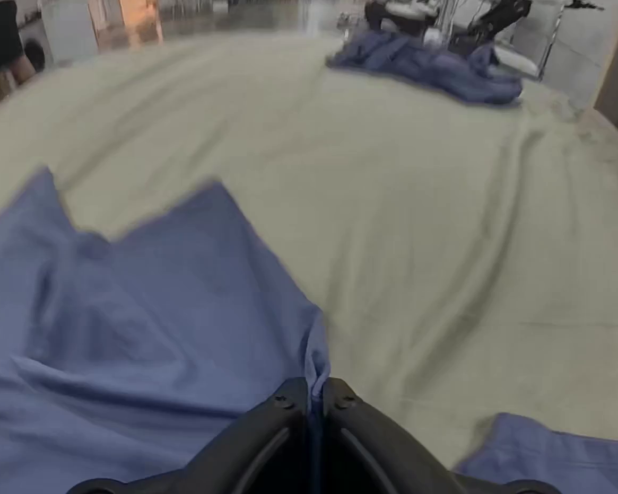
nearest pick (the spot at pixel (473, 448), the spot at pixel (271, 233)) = spot at pixel (473, 448)
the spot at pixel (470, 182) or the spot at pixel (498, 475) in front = spot at pixel (498, 475)
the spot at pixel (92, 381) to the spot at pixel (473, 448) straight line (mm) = 208
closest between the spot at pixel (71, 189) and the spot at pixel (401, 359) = spot at pixel (401, 359)
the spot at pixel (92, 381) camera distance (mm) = 126
